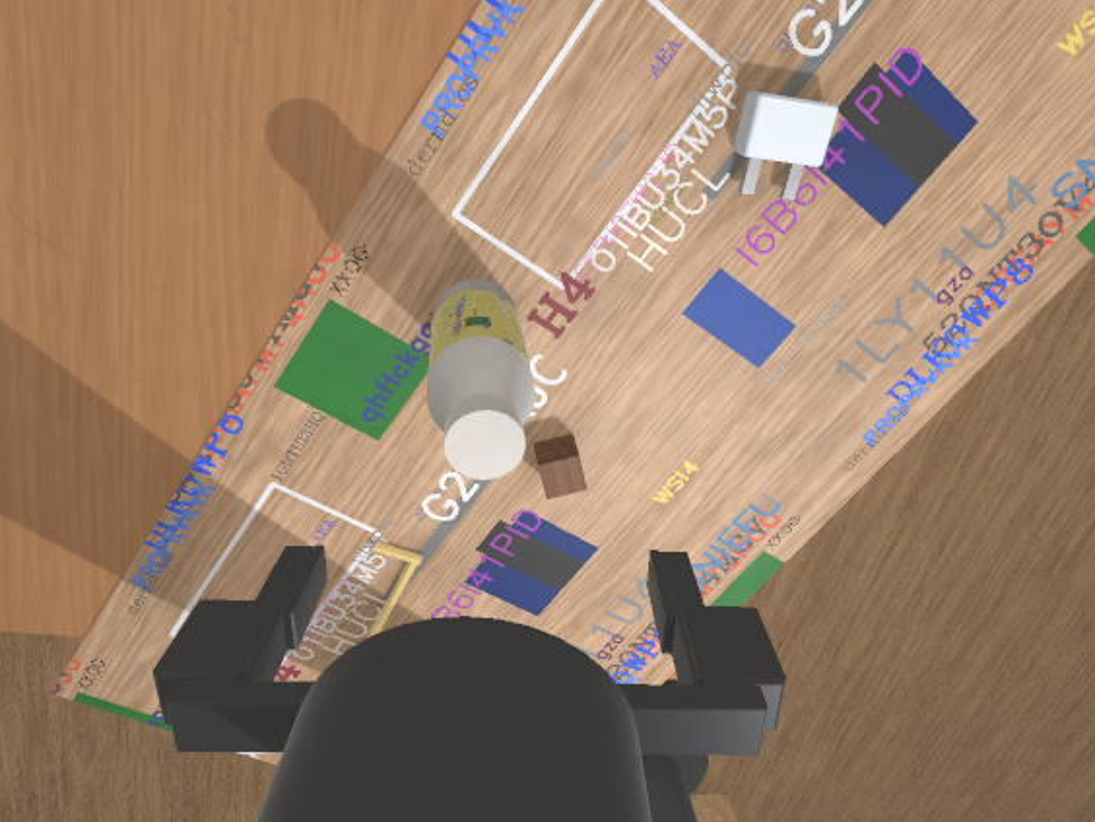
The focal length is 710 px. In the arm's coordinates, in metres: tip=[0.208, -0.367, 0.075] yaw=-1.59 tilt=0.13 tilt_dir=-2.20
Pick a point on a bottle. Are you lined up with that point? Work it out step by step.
Bottle: at (480, 379)
Spot straight below the gripper: (475, 375)
Offset right in the image ≈ 0.001 m
Offset up in the image ≈ -0.001 m
Image right, in the arm's axes = (cos(yaw), sin(yaw)) = (cos(-1.59), sin(-1.59)) = (-0.019, -1.000)
Image up, in the arm's axes = (-sin(yaw), cos(yaw)) = (1.000, -0.019)
Move = offset right × image right + offset up × image up = 0.001 × (-0.019, -1.000) + (-0.001) × (1.000, -0.019) = (-0.001, -0.001) m
New position = tip + move = (0.208, -0.367) + (-0.001, -0.001) = (0.207, -0.368) m
Distance to move = √((-0.001)² + (-0.001)²) = 0.001 m
Lined up (within 0.02 m)? 0.001 < 0.02, so yes
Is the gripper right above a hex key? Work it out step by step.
Hex key: at (400, 582)
Spot straight below the gripper: (475, 375)
Offset right in the image ≈ -0.045 m
Offset up in the image ≈ -0.187 m
Image right, in the arm's axes = (cos(yaw), sin(yaw)) = (cos(-1.59), sin(-1.59)) = (-0.019, -1.000)
Image up, in the arm's axes = (-sin(yaw), cos(yaw)) = (1.000, -0.019)
Move = offset right × image right + offset up × image up = -0.045 × (-0.019, -1.000) + (-0.187) × (1.000, -0.019) = (-0.186, 0.049) m
New position = tip + move = (0.208, -0.367) + (-0.186, 0.049) = (0.022, -0.318) m
Distance to move = √((-0.186)² + 0.049²) = 0.192 m
Lined up (within 0.02 m)? 0.192 ≥ 0.02, so no
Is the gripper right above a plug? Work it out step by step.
Plug: at (783, 137)
Spot straight below the gripper: (475, 375)
Offset right in the image ≈ 0.147 m
Offset up in the image ≈ 0.081 m
Image right, in the arm's axes = (cos(yaw), sin(yaw)) = (cos(-1.59), sin(-1.59)) = (-0.019, -1.000)
Image up, in the arm's axes = (-sin(yaw), cos(yaw)) = (1.000, -0.019)
Move = offset right × image right + offset up × image up = 0.147 × (-0.019, -1.000) + 0.081 × (1.000, -0.019) = (0.078, -0.149) m
New position = tip + move = (0.208, -0.367) + (0.078, -0.149) = (0.286, -0.516) m
Distance to move = √(0.078² + (-0.149)²) = 0.168 m
Lined up (within 0.02 m)? 0.168 ≥ 0.02, so no
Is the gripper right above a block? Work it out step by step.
Block: at (560, 467)
Spot straight below the gripper: (475, 375)
Offset right in the image ≈ 0.047 m
Offset up in the image ≈ -0.095 m
Image right, in the arm's axes = (cos(yaw), sin(yaw)) = (cos(-1.59), sin(-1.59)) = (-0.019, -1.000)
Image up, in the arm's axes = (-sin(yaw), cos(yaw)) = (1.000, -0.019)
Move = offset right × image right + offset up × image up = 0.047 × (-0.019, -1.000) + (-0.095) × (1.000, -0.019) = (-0.096, -0.045) m
New position = tip + move = (0.208, -0.367) + (-0.096, -0.045) = (0.112, -0.412) m
Distance to move = √((-0.096)² + (-0.045)²) = 0.106 m
Lined up (within 0.02 m)? 0.106 ≥ 0.02, so no
